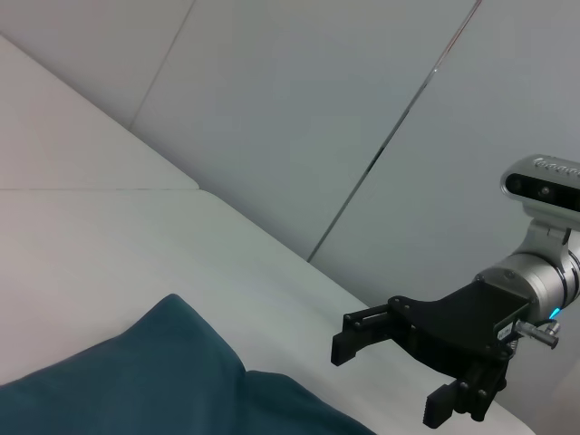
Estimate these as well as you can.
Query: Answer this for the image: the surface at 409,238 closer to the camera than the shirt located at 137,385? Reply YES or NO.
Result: NO
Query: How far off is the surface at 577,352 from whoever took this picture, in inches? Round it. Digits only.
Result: 30
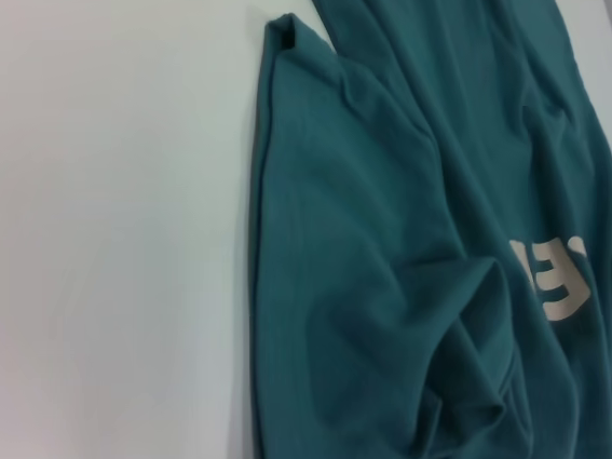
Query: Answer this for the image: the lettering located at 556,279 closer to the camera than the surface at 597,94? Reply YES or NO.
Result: YES
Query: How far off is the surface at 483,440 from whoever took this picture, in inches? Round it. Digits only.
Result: 10
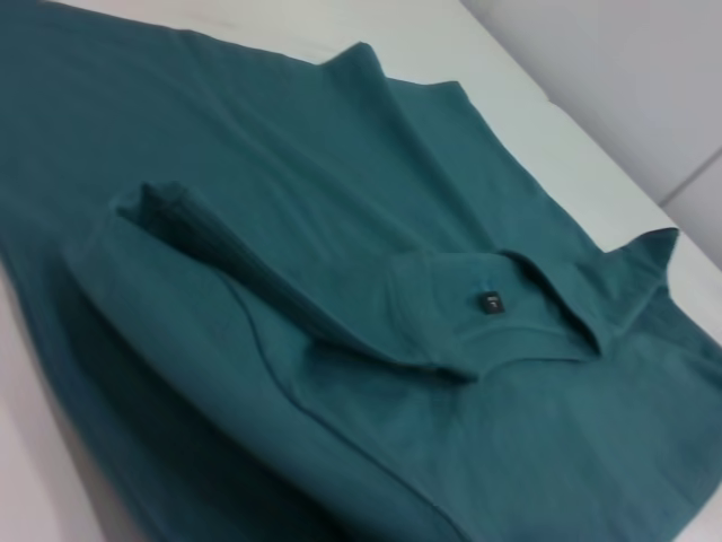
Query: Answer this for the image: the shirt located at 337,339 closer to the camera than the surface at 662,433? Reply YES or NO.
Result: YES
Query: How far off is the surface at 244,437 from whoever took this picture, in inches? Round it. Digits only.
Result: 10
